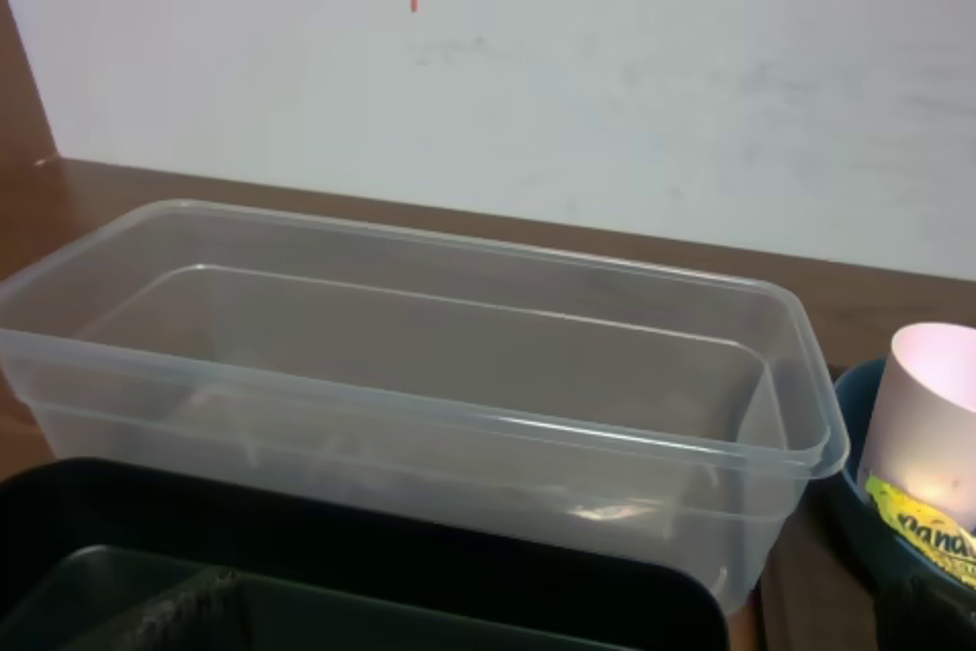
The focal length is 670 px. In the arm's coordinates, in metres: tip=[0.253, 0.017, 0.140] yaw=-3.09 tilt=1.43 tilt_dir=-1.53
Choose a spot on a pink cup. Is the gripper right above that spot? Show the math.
Pink cup: at (954, 420)
Spot straight below the gripper: below the picture
Offset right in the picture ≈ 0.161 m
Offset up in the picture ≈ 0.148 m
Picture right, in the arm's axes = (cos(yaw), sin(yaw)) = (cos(-3.09), sin(-3.09)) = (-0.999, -0.052)
Picture up, in the arm's axes = (-sin(yaw), cos(yaw)) = (0.052, -0.999)
Move = offset right × picture right + offset up × picture up = 0.161 × (-0.999, -0.052) + 0.148 × (0.052, -0.999) = (-0.153, -0.156) m
Target = tip + move = (0.253, 0.017) + (-0.153, -0.156) = (0.100, -0.139) m
Distance to move = √((-0.153)² + (-0.156)²) = 0.219 m
Lined up (within 0.02 m)? 0.219 ≥ 0.02, so no
